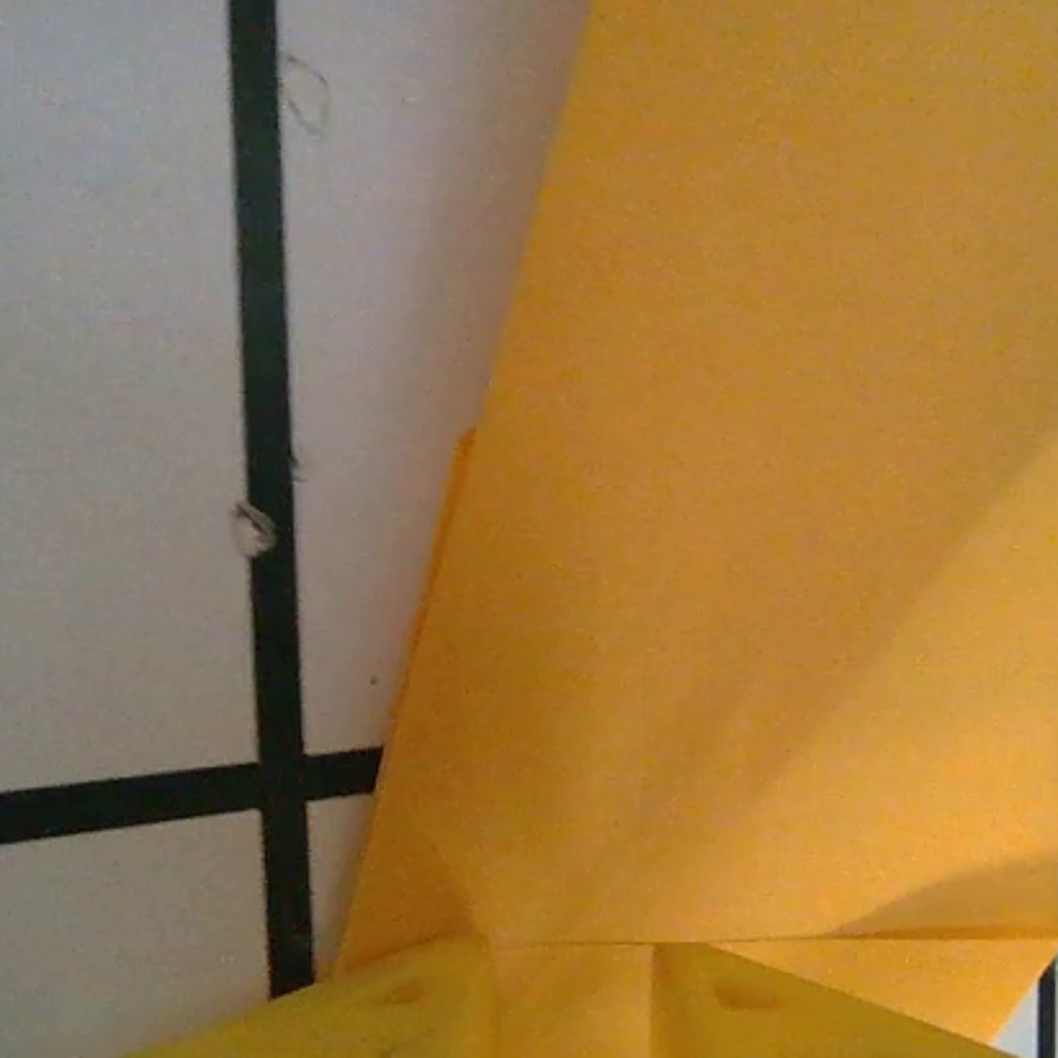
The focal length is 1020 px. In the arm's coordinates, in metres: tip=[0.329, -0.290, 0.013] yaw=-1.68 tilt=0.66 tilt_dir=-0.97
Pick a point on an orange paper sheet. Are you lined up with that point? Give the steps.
Orange paper sheet: pixel (758, 649)
Where the gripper would land if lowered straight down: (543, 974)
Offset right in the image: about 0.026 m
Offset up in the image: about 0.030 m
Image right, in the arm's axes = (cos(yaw), sin(yaw)) = (cos(-1.68), sin(-1.68)) = (-0.109, -0.994)
Image up, in the arm's axes = (-sin(yaw), cos(yaw)) = (0.994, -0.109)
Move = offset right * image right + offset up * image up = 0.026 * (-0.109, -0.994) + 0.030 * (0.994, -0.109) = (0.027, -0.029) m
Goal = tip + move = (0.329, -0.290) + (0.027, -0.029) = (0.356, -0.319) m
Length of the move = sqrt(0.027^2 + (-0.029)^2) = 0.040 m
Lined up (within 0.02 m)? 0.040 >= 0.02, so no
